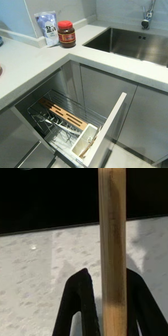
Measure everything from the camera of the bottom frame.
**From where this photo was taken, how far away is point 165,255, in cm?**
about 21.6 cm

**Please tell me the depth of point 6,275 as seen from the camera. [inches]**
about 8.7 in

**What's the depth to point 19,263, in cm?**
about 22.0 cm

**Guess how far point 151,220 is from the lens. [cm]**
about 21.8 cm

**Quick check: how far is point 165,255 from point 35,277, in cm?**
about 7.8 cm

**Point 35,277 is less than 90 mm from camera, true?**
no

